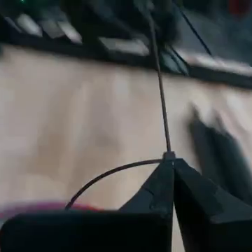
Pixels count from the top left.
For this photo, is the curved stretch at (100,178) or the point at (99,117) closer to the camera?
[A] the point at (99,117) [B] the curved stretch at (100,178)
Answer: B
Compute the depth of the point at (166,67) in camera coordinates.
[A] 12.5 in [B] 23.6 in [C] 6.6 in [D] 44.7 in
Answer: B
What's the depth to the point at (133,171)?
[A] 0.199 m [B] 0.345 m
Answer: B
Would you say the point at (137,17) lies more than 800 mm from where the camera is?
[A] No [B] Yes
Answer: A
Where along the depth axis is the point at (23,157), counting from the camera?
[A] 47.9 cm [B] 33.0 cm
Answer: B
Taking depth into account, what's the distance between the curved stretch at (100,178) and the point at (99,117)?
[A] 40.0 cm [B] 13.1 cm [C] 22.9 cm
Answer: B
